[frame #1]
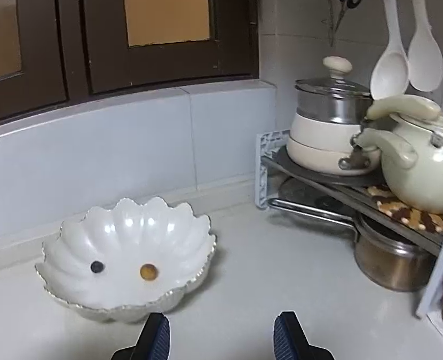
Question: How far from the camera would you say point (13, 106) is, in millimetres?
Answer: I'd say 519mm.

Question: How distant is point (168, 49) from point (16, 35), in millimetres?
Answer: About 300mm, straight-line.

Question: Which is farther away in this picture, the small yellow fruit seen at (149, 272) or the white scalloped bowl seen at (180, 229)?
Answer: The white scalloped bowl.

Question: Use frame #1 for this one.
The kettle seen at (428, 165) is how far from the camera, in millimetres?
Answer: 370mm or so.

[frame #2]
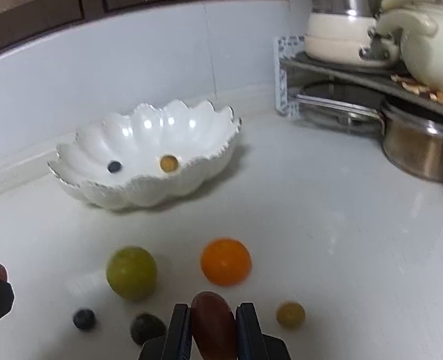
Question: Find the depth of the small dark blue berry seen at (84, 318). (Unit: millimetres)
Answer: The camera is 236mm from the small dark blue berry seen at (84, 318).

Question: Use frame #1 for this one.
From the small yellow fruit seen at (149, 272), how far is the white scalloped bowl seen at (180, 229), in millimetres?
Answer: Just about 108mm.

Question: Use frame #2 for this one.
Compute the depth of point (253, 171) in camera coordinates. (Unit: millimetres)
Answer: It's 451mm away.

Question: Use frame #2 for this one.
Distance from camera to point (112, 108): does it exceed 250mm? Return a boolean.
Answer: True

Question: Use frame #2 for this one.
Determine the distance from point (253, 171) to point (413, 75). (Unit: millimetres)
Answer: It comes to 292mm.

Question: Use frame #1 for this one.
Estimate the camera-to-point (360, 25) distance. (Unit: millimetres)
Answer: That's 489mm.

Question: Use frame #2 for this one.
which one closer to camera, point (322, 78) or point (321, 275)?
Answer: point (321, 275)

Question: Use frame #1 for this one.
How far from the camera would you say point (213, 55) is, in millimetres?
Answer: That's 652mm.

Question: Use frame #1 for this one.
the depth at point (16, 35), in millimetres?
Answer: Point (16, 35) sits about 485mm away.

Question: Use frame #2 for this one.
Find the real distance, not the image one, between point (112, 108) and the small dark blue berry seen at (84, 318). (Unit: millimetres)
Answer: Best guess: 412mm.

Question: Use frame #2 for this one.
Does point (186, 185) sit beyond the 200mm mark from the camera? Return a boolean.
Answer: True

